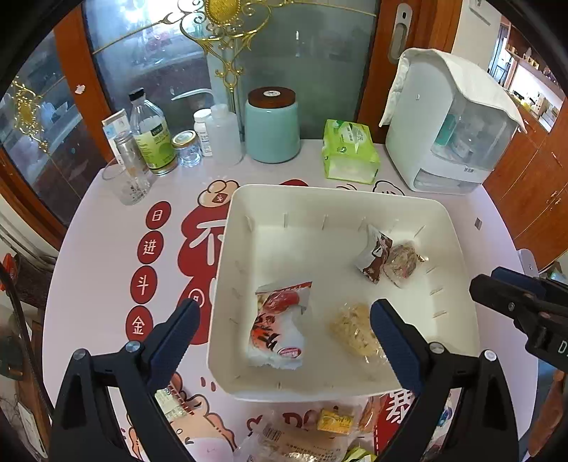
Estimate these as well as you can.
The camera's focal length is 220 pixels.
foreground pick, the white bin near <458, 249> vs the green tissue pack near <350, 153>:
white bin
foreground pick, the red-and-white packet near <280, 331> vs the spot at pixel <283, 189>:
red-and-white packet near <280, 331>
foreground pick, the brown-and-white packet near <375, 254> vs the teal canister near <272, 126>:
brown-and-white packet
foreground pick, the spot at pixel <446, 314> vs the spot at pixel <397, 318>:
spot at pixel <397, 318>
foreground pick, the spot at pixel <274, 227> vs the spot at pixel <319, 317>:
spot at pixel <319, 317>
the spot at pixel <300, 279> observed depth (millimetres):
302
